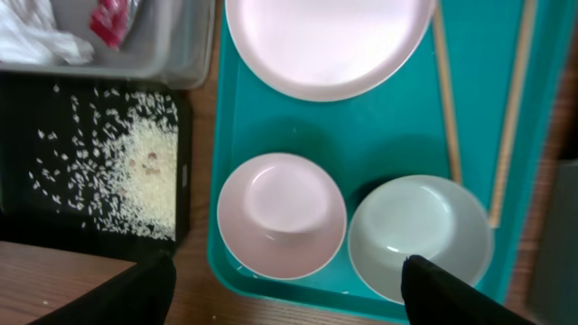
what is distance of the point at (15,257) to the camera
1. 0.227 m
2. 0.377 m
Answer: 2
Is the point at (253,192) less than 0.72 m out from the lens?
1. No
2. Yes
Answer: 2
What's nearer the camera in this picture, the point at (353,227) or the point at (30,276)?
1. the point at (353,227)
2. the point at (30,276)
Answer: 1
